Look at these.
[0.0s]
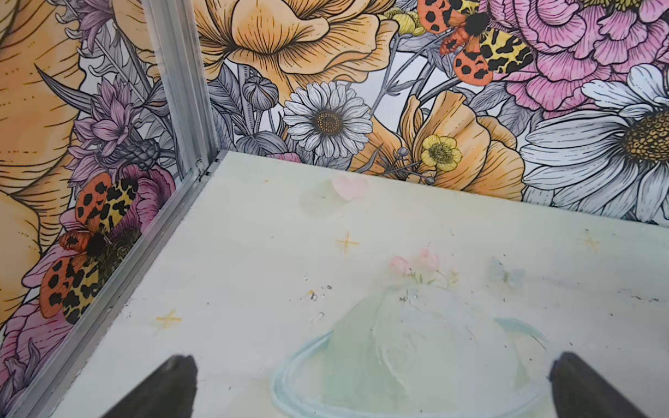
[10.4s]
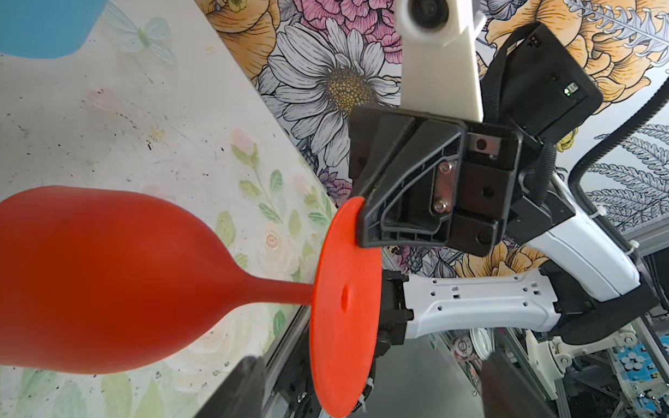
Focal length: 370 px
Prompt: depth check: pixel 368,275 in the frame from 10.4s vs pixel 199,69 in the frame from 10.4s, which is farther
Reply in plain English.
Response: The farther one is pixel 199,69 in the frame from 10.4s.

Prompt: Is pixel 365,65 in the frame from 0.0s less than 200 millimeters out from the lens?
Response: Nope.

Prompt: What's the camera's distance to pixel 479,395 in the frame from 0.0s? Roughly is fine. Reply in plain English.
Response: Its depth is about 343 millimeters.

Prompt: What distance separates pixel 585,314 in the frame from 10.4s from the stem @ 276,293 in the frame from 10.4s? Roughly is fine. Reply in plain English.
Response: ~452 millimeters

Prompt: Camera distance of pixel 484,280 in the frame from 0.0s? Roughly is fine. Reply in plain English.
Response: Estimated at 425 millimeters.

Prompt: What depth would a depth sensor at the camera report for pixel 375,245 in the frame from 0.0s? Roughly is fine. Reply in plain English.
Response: Roughly 453 millimeters.

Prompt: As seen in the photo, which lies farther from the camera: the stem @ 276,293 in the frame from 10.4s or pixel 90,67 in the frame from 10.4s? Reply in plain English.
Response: I'd go with pixel 90,67 in the frame from 10.4s.

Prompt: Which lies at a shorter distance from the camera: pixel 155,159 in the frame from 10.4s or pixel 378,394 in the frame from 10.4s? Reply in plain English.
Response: Pixel 155,159 in the frame from 10.4s is closest.

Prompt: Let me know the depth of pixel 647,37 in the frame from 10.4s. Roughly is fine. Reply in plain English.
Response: That's 512 millimeters.

